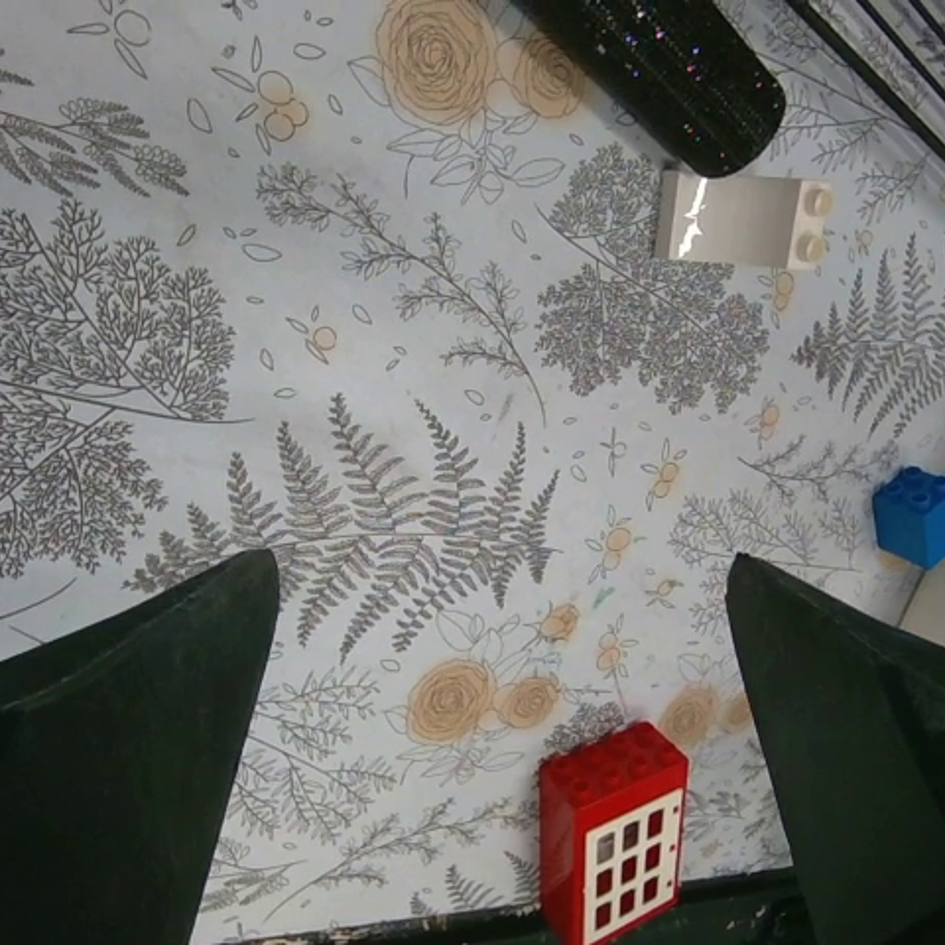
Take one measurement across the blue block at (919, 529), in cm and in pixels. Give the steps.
True size ≈ 5.2 cm
Edge pixels: (919, 469), (919, 566)
Size in pixels = 566 - 469 = 97 px
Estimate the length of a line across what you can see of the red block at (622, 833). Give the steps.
True size ≈ 6.8 cm
Edge pixels: (542, 833), (680, 833)
Size in pixels = 680 - 542 = 138 px
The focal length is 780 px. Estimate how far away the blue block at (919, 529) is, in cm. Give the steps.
Depth = focal length · true size / size in pixels = 780 · 5.2 / 97 = 41.8 cm
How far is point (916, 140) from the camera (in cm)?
34.6
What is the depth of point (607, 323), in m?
0.30
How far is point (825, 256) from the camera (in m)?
0.34
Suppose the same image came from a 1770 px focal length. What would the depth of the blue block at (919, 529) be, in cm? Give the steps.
Depth = focal length · true size / size in pixels = 1770 · 5.2 / 97 = 94.9 cm
